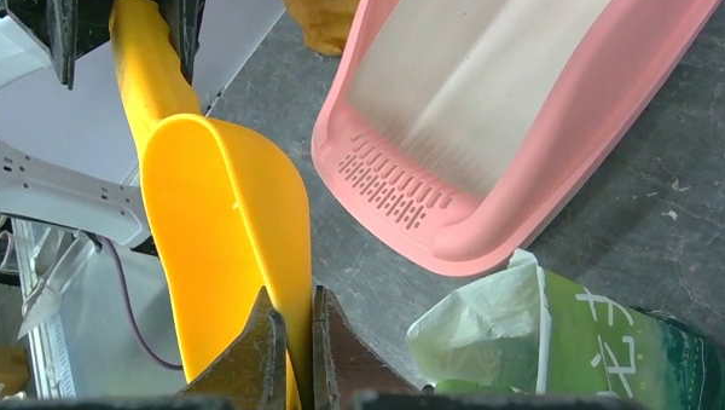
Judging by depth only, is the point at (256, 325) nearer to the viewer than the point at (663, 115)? Yes
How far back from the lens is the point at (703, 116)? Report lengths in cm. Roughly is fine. 46 centimeters
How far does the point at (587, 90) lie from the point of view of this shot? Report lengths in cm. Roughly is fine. 39 centimeters
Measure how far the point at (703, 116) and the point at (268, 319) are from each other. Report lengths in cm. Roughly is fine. 47 centimeters
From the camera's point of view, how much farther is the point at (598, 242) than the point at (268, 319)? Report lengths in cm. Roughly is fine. 36 centimeters
